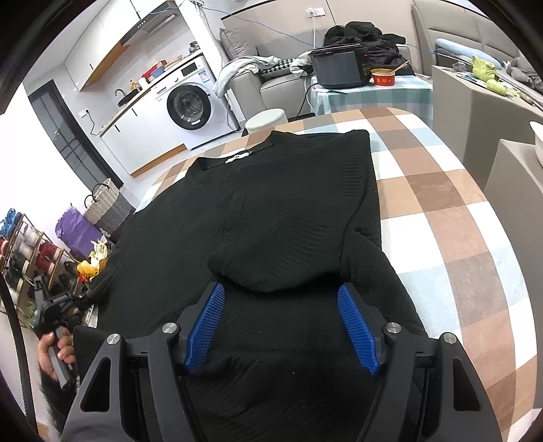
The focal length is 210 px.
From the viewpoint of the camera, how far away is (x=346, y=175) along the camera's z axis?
0.886 feet

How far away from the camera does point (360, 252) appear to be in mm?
190

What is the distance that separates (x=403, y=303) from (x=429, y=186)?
0.191 metres

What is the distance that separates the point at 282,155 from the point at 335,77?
89.3 centimetres

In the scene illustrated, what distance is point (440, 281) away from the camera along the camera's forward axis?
0.535ft

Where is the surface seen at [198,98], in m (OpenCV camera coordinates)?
(-0.875, -1.495, 1.788)

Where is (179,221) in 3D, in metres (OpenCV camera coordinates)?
(-0.178, -0.024, 0.343)

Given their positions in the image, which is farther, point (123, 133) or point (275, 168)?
point (123, 133)

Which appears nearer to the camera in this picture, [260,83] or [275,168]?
[275,168]

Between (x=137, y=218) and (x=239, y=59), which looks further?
(x=239, y=59)

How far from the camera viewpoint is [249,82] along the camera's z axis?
1.488 metres

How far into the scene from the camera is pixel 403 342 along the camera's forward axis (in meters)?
0.062

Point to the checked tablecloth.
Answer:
(458,211)

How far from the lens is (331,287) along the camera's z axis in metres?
0.190

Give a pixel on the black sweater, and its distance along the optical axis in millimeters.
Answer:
[272,211], 278 millimeters

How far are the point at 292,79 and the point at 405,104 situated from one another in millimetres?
1093

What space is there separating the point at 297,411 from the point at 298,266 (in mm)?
143

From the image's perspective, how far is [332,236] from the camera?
217 mm

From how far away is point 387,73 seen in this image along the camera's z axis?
2.374 feet
